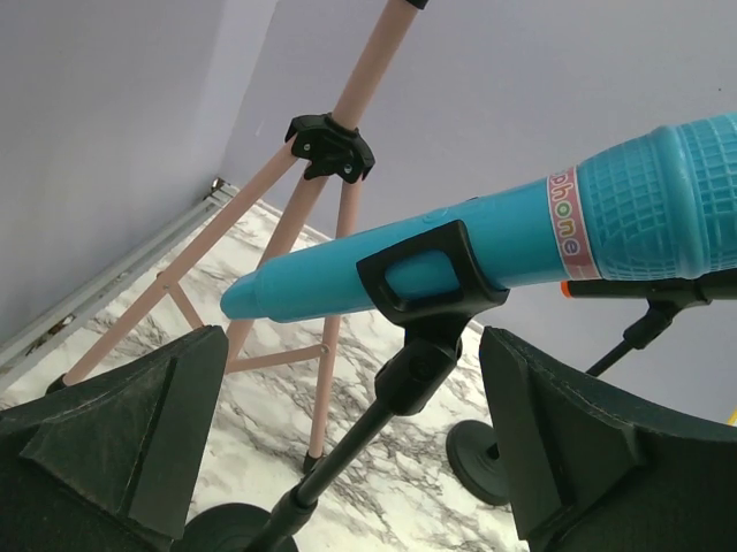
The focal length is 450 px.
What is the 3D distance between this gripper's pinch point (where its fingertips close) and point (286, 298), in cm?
5.4

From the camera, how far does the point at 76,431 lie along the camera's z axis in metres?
0.073

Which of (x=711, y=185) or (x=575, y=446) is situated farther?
(x=711, y=185)

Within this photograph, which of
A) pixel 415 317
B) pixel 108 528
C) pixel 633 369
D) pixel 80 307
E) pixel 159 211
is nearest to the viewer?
pixel 108 528

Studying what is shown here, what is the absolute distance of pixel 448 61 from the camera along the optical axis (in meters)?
0.640

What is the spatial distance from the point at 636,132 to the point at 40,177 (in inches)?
28.21

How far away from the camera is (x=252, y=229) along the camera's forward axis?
2.332 feet

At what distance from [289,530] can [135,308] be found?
0.202 metres

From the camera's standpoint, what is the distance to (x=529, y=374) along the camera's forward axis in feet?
0.342

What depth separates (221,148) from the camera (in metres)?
0.741

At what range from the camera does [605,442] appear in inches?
2.79

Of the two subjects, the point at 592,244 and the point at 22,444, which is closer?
the point at 22,444

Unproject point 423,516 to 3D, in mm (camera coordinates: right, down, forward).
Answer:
(55, 255, 485)

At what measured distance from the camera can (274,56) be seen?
0.679 metres

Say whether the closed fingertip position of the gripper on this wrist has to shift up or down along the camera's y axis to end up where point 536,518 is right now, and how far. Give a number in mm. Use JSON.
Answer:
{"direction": "down", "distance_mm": 34}

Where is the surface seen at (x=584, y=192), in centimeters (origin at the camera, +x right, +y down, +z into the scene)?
(6.1, -2.6, 12.9)

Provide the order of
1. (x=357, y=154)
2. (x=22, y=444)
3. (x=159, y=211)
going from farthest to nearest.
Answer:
(x=159, y=211)
(x=357, y=154)
(x=22, y=444)

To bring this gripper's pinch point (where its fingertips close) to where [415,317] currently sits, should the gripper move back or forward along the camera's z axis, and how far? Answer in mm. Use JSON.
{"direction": "forward", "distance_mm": 21}

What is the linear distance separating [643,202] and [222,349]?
130 mm

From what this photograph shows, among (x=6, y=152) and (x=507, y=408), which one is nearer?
(x=507, y=408)

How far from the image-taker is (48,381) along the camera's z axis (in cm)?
39.6

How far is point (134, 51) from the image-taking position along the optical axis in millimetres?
387

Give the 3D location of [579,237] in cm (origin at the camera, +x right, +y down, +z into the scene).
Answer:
(6.0, -1.3, 13.0)

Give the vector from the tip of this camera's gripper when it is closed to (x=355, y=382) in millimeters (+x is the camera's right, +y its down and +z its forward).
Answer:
(-15, 111, 432)

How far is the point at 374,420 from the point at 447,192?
58.2cm

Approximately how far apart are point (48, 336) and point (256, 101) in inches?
18.24

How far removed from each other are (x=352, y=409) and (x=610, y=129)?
1.754 feet
